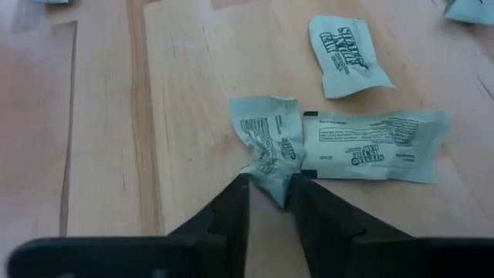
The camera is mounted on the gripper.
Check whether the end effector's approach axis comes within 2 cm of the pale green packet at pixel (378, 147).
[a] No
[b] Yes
[a] No
